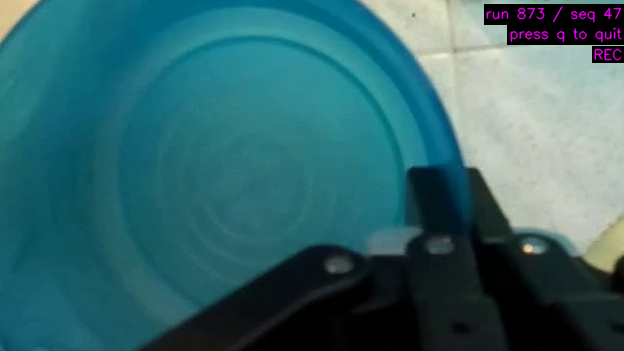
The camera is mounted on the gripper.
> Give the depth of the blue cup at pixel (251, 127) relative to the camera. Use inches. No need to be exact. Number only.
7
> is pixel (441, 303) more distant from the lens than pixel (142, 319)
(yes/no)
no
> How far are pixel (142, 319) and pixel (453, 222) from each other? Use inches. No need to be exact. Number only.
4
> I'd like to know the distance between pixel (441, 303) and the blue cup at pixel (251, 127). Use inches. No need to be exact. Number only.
4
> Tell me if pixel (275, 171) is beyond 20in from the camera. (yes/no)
no
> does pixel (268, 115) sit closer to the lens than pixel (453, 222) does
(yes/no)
no
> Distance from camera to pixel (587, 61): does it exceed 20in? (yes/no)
no
